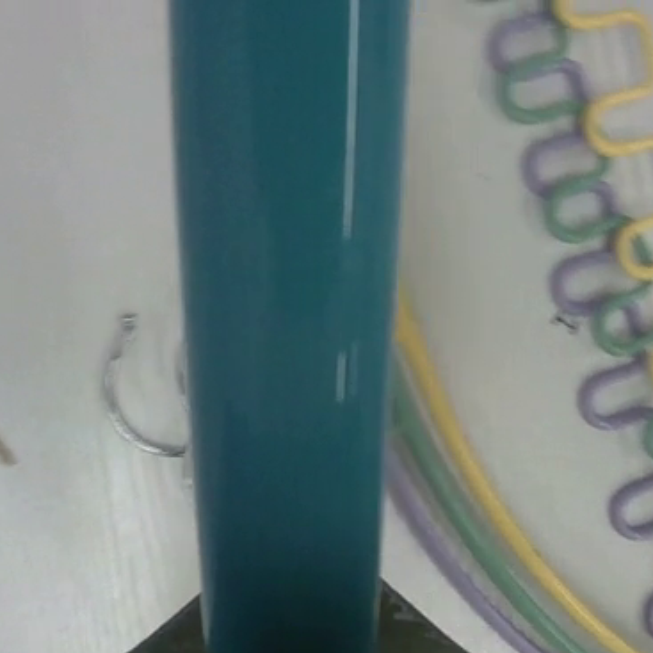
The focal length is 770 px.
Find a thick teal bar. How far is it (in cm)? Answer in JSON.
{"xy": [290, 66], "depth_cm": 4.9}
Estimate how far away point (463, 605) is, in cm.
30.5
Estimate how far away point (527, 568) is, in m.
0.30
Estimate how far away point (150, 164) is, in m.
0.28
